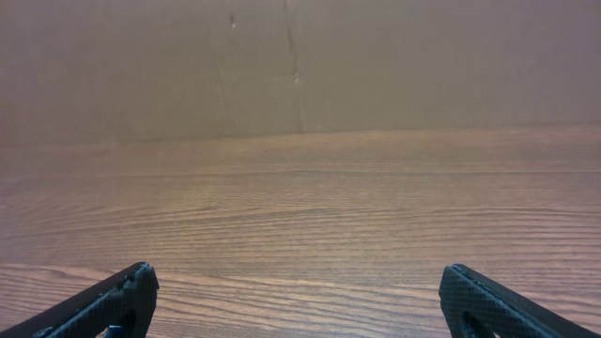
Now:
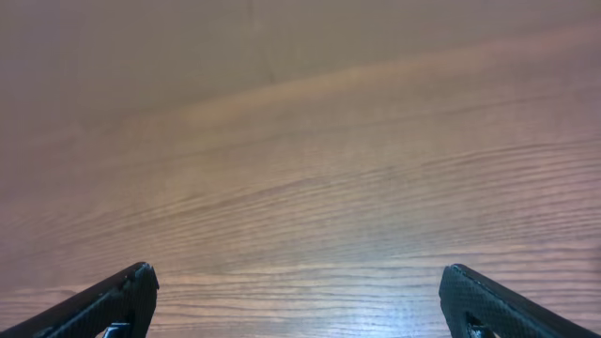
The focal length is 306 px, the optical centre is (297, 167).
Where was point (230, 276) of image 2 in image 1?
[226, 280]
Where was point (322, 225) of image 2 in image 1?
[328, 249]
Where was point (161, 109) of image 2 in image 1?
[192, 138]
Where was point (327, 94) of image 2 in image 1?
[348, 146]
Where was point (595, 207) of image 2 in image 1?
out of view
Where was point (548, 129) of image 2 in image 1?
[559, 198]
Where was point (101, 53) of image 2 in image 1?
[157, 80]
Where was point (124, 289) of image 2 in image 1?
on the gripper
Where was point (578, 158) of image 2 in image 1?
[590, 225]
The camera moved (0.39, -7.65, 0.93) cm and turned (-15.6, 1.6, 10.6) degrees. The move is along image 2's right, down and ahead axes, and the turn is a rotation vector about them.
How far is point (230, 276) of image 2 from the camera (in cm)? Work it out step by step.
Match in image 1: (226, 280)
Lens distortion: small
Without the rotation = (226, 280) rotated by (15.6, -1.6, -10.6) degrees = (235, 204)
Parallax in y = 204 - 276 = -72 px
Pixels from centre = 204 - 167 = 37 px
Depth = (focal length × move down - pixels from centre × move ahead) / parallax = (306 × (-7.65) - 37 × 0.93) / (-72) = (-2340.9 - 34.41) / (-72) = -2375.31 / (-72) = 33.0 cm
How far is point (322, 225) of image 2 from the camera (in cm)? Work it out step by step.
Match in image 1: (328, 249)
Lens distortion: small
Without the rotation = (328, 249) rotated by (15.6, -1.6, -10.6) degrees = (325, 158)
Parallax in y = 158 - 225 = -67 px
Pixels from centre = 158 - 167 = -9 px
Depth = (focal length × move down - pixels from centre × move ahead) / parallax = (306 × (-7.65) - (-9) × 0.93) / (-67) = (-2340.9 - (-8.37)) / (-67) = -2332.53 / (-67) = 34.8 cm
